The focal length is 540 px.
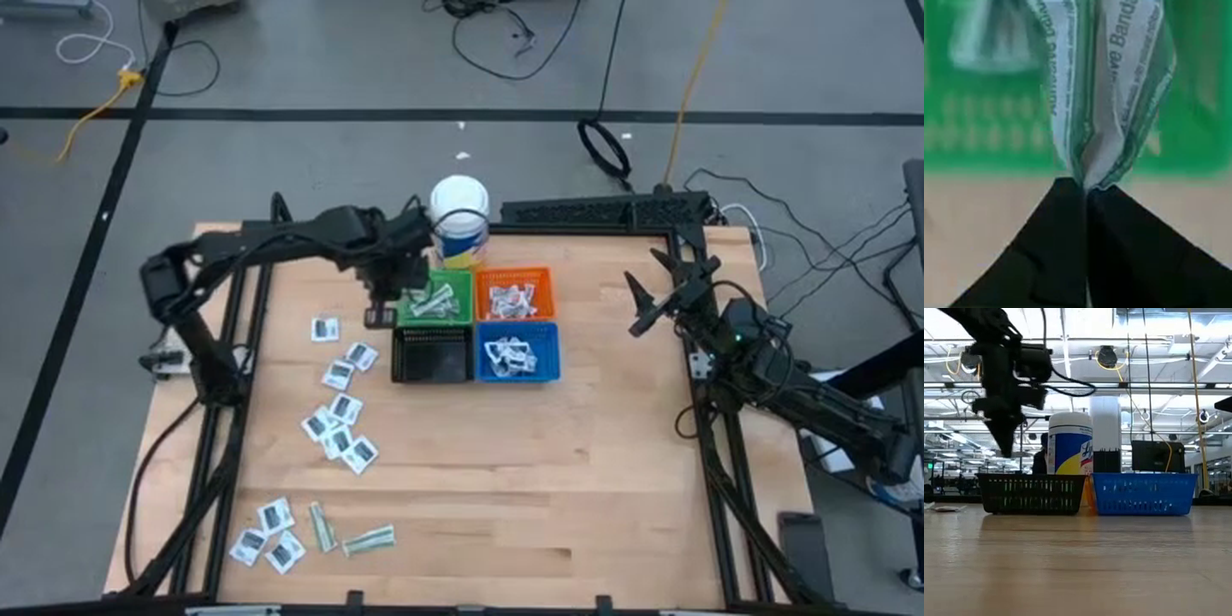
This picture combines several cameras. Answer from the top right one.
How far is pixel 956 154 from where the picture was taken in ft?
0.504

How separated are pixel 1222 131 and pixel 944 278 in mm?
137

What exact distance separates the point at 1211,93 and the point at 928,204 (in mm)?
123

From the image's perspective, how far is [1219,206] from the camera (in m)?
0.209

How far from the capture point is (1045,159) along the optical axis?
151 mm

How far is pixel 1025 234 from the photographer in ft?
0.263

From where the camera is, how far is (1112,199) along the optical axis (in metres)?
0.096

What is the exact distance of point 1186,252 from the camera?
0.249ft

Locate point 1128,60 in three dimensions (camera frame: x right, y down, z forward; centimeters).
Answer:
(0.9, -1.8, 10.2)

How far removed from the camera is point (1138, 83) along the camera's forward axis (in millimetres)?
103

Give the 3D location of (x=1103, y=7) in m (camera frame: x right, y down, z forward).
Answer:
(0.005, -0.028, 0.100)

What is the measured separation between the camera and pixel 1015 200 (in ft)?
0.700

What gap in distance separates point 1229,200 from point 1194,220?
0.015 m

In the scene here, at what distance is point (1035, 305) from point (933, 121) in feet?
0.378

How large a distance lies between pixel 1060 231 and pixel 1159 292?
0.020m

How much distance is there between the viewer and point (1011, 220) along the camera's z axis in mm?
216

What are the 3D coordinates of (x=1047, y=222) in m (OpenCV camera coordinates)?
(-0.005, 0.011, 0.085)
